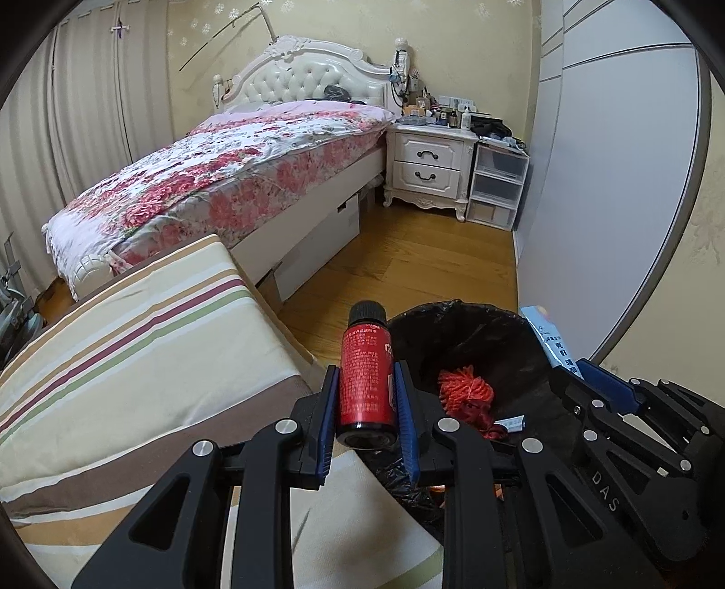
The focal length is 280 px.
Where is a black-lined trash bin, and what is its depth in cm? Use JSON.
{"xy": [453, 309], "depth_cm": 31.7}
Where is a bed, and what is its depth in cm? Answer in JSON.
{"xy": [227, 172], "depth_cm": 61.5}
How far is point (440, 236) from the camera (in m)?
1.51
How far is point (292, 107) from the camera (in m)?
1.45
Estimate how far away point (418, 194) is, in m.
1.63
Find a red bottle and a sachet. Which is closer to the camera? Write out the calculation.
Red bottle: at (366, 376), depth ≈ 10.6 cm
Sachet: at (551, 340), depth ≈ 15.2 cm
Compare the depths: 10.6 < 15.2
Answer: red bottle
